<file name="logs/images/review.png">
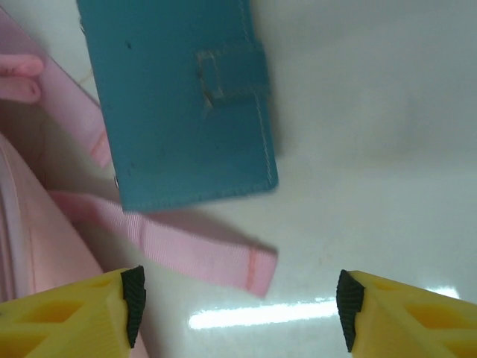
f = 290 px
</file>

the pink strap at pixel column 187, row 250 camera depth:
16 centimeters
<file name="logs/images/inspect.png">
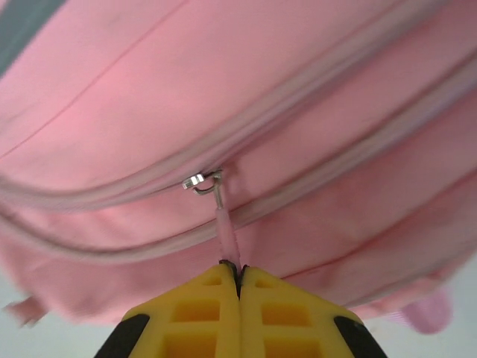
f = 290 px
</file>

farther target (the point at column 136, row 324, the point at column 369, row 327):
the point at column 369, row 327
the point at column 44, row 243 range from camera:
13 centimeters
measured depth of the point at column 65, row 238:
13 centimeters
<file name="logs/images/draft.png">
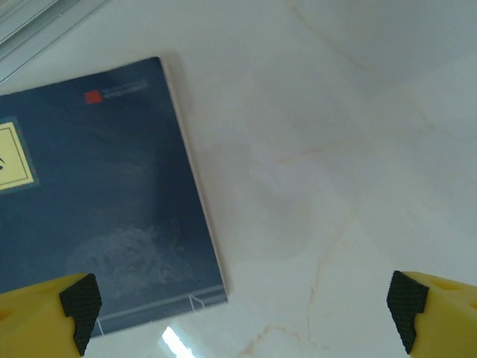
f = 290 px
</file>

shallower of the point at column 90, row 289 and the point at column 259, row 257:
the point at column 90, row 289
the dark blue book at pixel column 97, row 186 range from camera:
15 centimeters
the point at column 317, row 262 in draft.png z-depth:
16 centimeters
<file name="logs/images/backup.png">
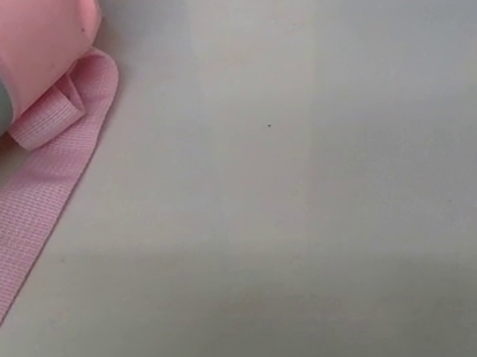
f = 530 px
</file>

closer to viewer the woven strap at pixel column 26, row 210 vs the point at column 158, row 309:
the point at column 158, row 309
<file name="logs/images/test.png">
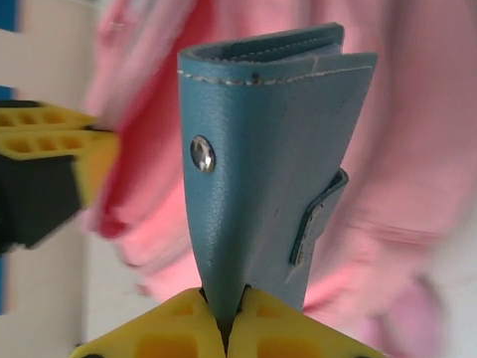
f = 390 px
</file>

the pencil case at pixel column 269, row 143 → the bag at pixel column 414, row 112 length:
21 centimeters
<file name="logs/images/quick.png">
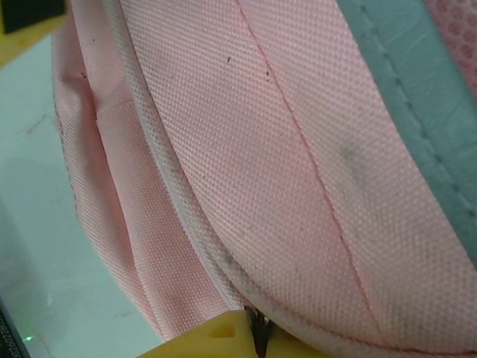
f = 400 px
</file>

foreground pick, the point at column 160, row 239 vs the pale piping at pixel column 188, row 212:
the pale piping at pixel column 188, row 212
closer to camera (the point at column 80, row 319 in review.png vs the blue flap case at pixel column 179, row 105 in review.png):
the point at column 80, row 319 in review.png
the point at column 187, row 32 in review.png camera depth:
12 centimeters
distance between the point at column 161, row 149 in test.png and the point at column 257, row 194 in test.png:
19 centimeters
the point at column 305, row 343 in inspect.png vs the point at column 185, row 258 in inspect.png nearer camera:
the point at column 305, row 343 in inspect.png
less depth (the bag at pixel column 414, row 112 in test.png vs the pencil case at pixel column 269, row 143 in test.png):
the pencil case
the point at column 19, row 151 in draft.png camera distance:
14 centimeters
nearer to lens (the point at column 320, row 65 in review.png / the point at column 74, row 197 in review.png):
the point at column 320, row 65 in review.png
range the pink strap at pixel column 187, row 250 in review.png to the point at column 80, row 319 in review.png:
10 centimeters
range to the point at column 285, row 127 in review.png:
13 centimeters
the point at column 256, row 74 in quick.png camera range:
7 centimeters
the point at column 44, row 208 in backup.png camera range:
19 centimeters
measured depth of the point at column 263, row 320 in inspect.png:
6 centimeters
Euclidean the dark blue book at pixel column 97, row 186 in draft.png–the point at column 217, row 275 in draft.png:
8 centimeters
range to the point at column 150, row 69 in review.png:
13 centimeters
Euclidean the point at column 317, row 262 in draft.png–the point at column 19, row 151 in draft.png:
17 centimeters
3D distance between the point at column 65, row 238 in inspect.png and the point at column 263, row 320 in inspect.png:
11 centimeters
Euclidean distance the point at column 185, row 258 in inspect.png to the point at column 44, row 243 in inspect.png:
7 centimeters
